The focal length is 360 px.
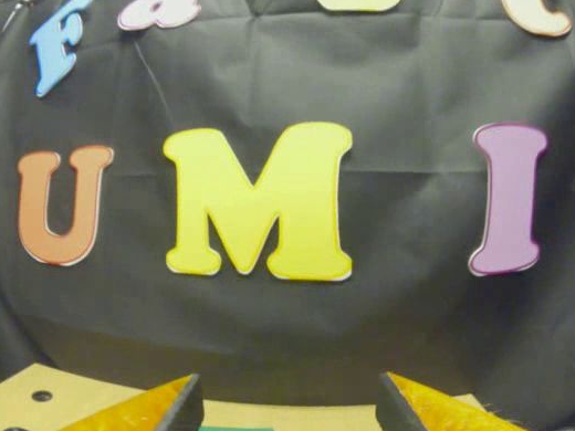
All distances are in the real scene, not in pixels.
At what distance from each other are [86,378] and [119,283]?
34.3 centimetres

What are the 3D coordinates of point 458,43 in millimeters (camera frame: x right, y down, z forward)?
(370, -431, 620)

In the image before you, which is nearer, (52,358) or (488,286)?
(488,286)

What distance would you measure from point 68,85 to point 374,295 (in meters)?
0.915

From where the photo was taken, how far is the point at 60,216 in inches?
27.24

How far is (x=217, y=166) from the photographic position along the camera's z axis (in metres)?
0.655

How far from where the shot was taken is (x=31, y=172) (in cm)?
71.2

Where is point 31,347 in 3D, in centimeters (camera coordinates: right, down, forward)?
(-69.7, 39.7, 70.2)

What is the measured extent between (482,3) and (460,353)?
3.008 ft

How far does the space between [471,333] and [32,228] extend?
3.362 ft

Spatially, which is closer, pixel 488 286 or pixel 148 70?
pixel 488 286

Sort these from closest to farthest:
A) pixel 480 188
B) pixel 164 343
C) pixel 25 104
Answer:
pixel 480 188, pixel 164 343, pixel 25 104

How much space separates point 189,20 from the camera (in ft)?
2.302

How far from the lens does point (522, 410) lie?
54.4 cm

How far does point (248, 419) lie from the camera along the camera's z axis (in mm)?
613

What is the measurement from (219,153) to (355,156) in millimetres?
255

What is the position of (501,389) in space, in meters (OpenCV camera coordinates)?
(0.480, 0.438, 0.590)

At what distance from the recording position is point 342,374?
0.632 meters

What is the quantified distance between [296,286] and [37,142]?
0.760 meters

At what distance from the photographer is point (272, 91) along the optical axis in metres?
0.660

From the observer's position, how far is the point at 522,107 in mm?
576

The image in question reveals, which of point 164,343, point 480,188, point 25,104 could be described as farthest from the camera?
point 25,104

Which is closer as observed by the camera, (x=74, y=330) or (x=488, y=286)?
(x=488, y=286)
